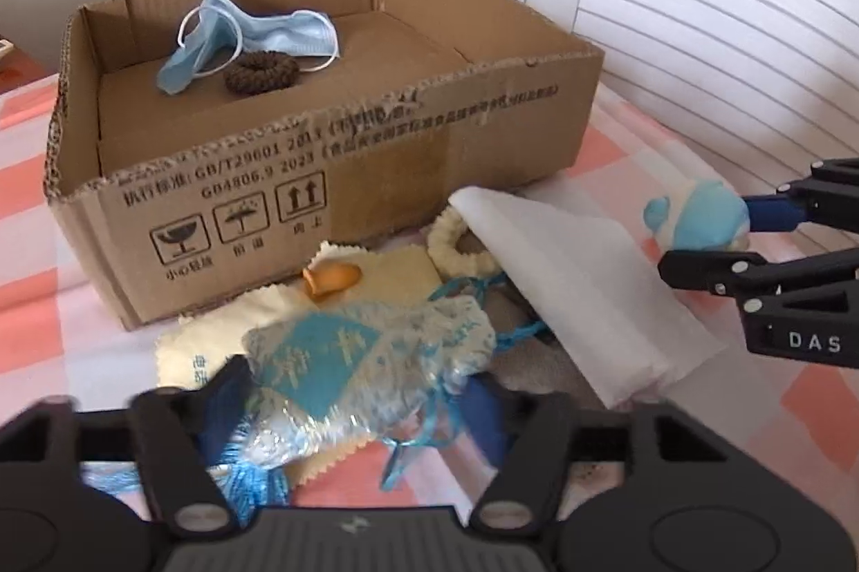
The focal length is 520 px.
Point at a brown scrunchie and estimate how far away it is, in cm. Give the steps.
Pixel: (257, 71)
Endpoints: (225, 76), (298, 68)
Size in the image = √((298 − 225)² + (76 − 68)²) = 73 px
Real size ≈ 4.6 cm
Distance from the camera = focal length × real size ÷ size in the image = 520 × 4.6 ÷ 73 = 32.8 cm
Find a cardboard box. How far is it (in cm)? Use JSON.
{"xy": [200, 195], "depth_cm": 17.2}
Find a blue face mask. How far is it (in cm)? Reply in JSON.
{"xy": [303, 33], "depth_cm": 34.7}
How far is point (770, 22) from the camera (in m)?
0.280
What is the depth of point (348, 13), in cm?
41.0
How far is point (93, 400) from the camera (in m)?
0.181
